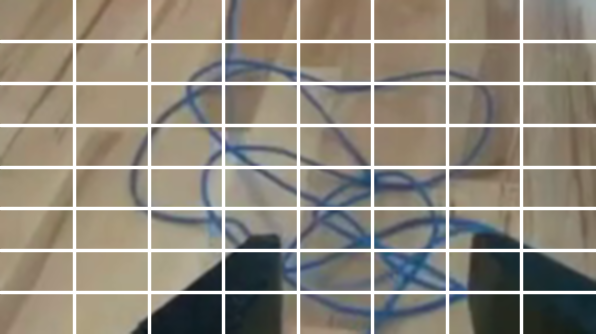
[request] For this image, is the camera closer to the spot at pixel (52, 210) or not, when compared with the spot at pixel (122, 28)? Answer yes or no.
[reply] Yes
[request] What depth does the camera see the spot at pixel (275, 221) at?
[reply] I'd say 334 millimetres.
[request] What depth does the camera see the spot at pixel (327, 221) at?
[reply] Maybe 330 millimetres.
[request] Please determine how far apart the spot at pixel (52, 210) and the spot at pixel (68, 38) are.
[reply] Best guess: 150 millimetres.
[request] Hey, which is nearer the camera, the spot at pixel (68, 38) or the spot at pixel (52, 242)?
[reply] The spot at pixel (52, 242) is closer to the camera.
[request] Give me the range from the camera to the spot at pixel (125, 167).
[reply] Its depth is about 374 millimetres.
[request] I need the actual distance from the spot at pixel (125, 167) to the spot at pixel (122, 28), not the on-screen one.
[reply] Around 127 millimetres.
